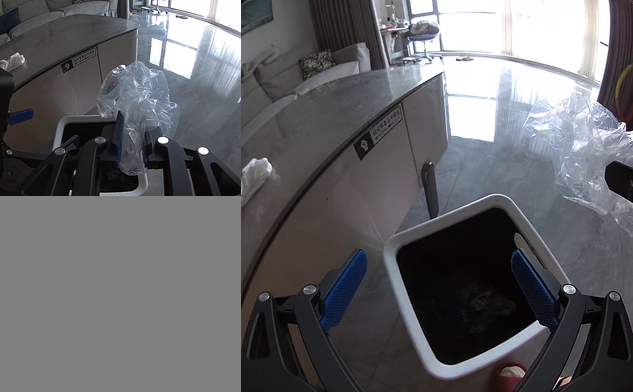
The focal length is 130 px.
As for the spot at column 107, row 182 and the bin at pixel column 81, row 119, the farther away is the spot at column 107, row 182.
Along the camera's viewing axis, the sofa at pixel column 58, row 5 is 148.9 centimetres out.
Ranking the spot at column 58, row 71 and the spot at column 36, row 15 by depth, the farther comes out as the spot at column 36, row 15.
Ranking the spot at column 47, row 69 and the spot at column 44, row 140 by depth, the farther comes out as the spot at column 44, row 140.
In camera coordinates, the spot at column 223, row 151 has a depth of 44.9 centimetres.
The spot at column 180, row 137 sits 54.7 centimetres from the camera.
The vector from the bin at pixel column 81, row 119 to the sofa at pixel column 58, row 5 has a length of 207.0 centimetres.
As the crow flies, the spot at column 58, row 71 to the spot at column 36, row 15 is 185.3 centimetres.
